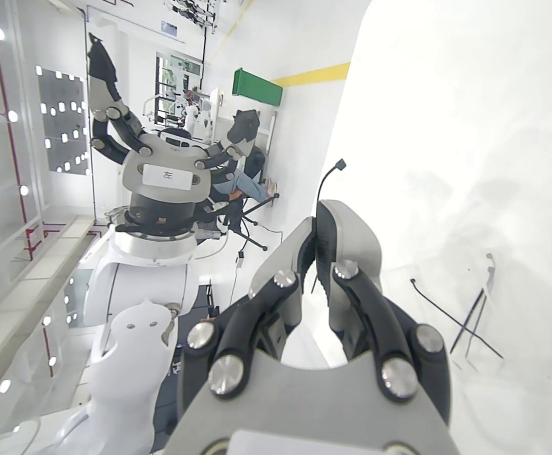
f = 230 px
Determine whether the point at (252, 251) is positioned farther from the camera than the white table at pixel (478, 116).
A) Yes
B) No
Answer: A)
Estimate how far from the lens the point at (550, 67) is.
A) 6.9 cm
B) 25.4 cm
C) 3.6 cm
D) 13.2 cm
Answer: D)
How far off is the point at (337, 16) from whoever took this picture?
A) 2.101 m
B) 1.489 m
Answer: B)
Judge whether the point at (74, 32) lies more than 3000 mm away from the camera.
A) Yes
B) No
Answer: A)
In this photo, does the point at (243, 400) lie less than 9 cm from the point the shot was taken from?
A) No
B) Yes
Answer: B)
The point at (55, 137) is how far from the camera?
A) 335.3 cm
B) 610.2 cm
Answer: B)
